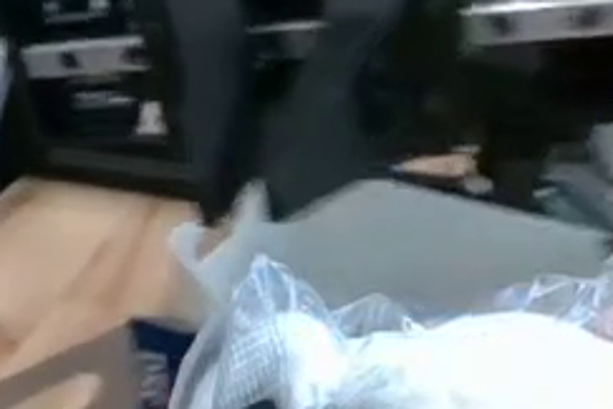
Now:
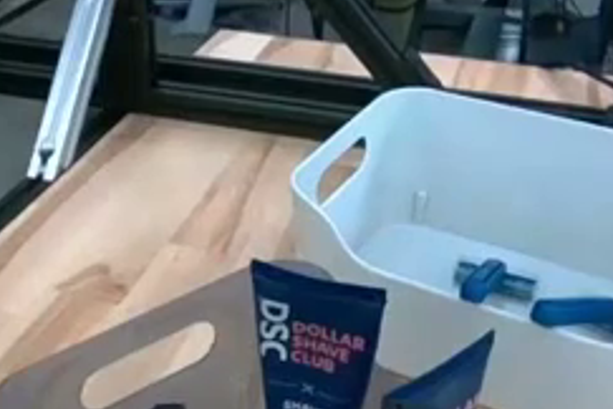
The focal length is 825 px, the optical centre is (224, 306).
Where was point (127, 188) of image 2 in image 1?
[18, 249]
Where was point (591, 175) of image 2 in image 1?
[437, 238]
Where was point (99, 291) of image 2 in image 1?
out of view
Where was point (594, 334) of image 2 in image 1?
hidden
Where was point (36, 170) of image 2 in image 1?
out of view
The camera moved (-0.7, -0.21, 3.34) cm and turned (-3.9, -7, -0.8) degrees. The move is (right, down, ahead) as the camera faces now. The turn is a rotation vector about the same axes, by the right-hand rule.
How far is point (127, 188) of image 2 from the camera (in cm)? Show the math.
In image 1: (18, 249)
Lens distortion: small
Without the rotation = (18, 249) rotated by (3.9, 7, 0.8) degrees = (123, 192)
Disparity in x = 123 − 127 = -4 px, too small to triangulate
Depth ≈ 52.2 cm
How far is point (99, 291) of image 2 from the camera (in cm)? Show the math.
In image 1: out of view, so can't triangulate
Depth ≈ 43.4 cm
